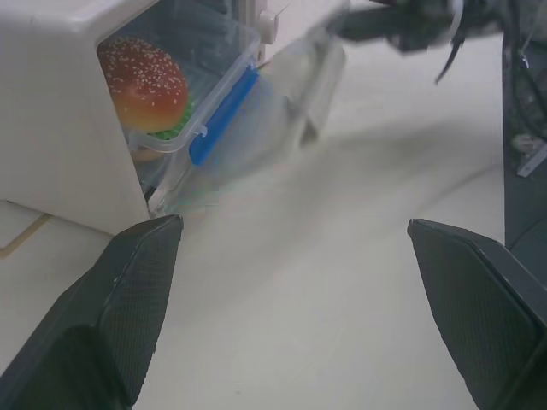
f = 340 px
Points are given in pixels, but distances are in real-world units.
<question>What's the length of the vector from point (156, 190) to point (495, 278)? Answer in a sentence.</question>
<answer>That's roughly 24.4 cm.</answer>
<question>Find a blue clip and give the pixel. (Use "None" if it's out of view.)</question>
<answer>(224, 115)</answer>
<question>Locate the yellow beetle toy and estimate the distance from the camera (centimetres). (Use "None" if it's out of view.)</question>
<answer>None</answer>
